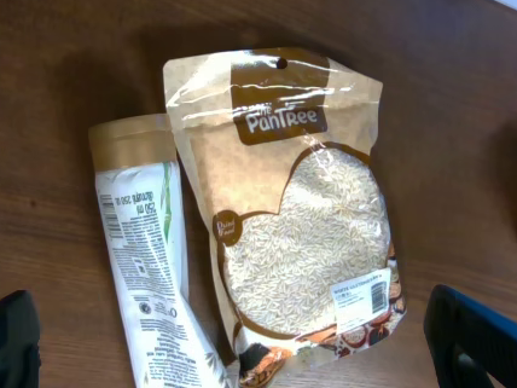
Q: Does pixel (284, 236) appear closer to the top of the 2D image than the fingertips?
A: yes
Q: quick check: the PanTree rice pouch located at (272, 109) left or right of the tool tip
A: right
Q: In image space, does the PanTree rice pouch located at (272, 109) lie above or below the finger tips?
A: above
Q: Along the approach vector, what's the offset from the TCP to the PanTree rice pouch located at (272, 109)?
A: 0.193 metres
